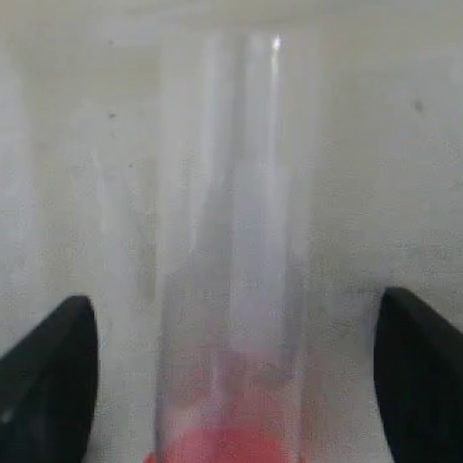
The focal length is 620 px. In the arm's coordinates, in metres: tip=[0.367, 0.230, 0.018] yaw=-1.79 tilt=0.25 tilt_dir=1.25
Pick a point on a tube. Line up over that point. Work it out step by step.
Tube: pixel (232, 213)
Where the gripper would land: (241, 316)
Gap right in the picture ≈ -0.003 m
Gap up in the picture ≈ 0.022 m
Picture right, in the arm's axes = (cos(yaw), sin(yaw)) = (cos(-1.79), sin(-1.79)) = (-0.217, -0.976)
Picture up, in the arm's axes = (-sin(yaw), cos(yaw)) = (0.976, -0.217)
Move = gap right × picture right + gap up × picture up = -0.003 × (-0.217, -0.976) + 0.022 × (0.976, -0.217) = (0.022, -0.002) m
New position = tip + move = (0.367, 0.230) + (0.022, -0.002) = (0.389, 0.228) m
Distance to move = √(0.022² + (-0.002)²) = 0.022 m
Lined up before moving (within 0.02 m)? 0.022 ≥ 0.02, so no
